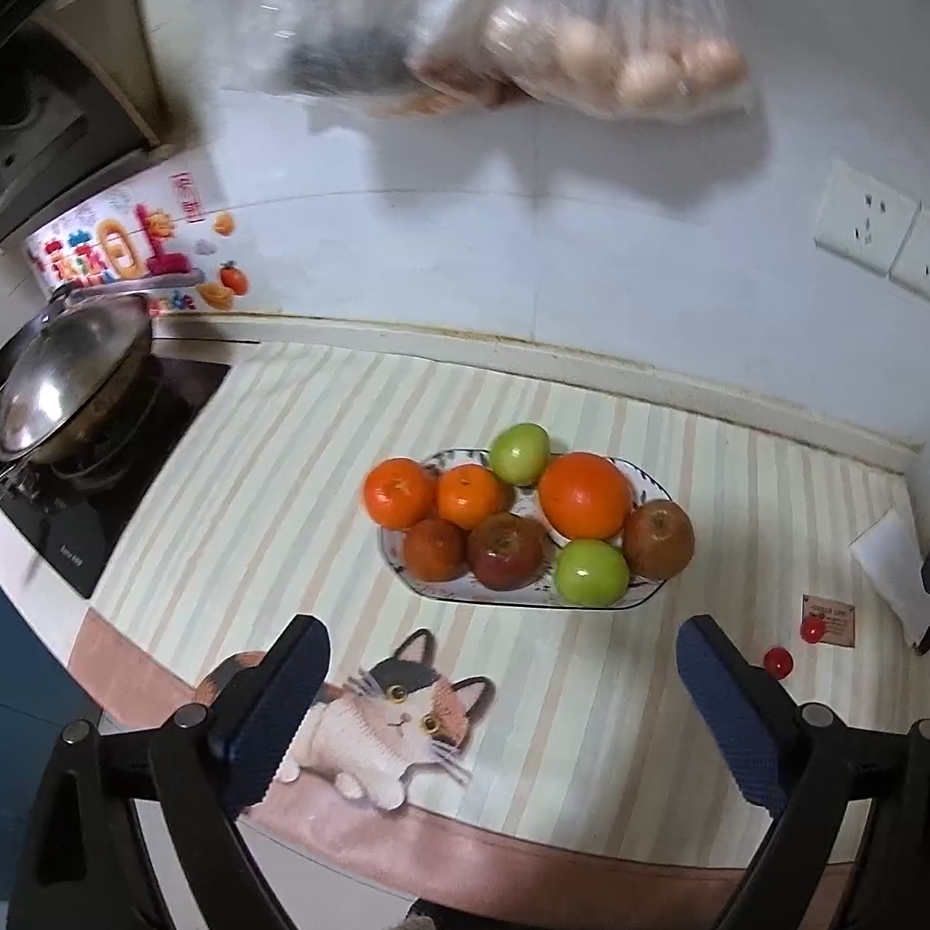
* **the apple at (503, 549) width (centimetres):** 6.4
